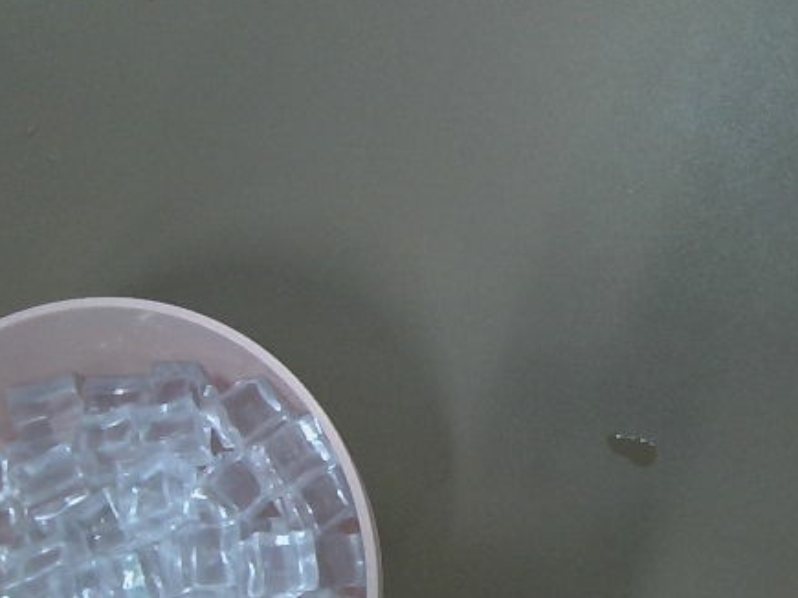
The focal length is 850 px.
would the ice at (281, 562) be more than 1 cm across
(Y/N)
Y.
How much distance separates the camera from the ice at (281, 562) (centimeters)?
~31 cm.
